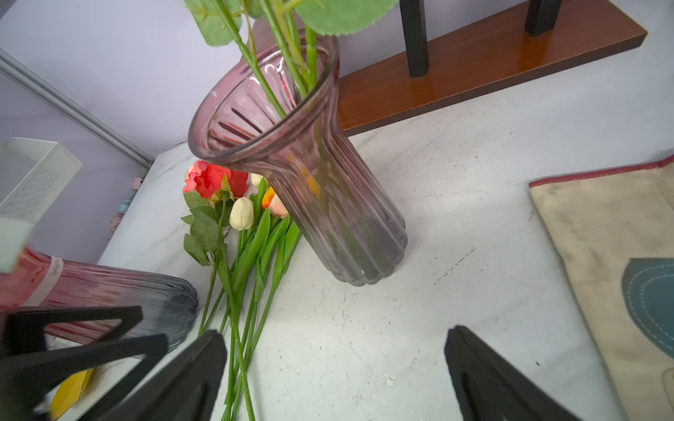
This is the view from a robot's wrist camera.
Could you work out how far sideways the hand must move to line up with the stem @ column 251, row 59?
Answer: 5.5 cm left
in gripper frame, up/down to the stem @ column 251, row 59?
Answer: 9.9 cm up
What's the remaining forward stroke to the stem @ column 251, row 59?
Answer: 11.5 cm
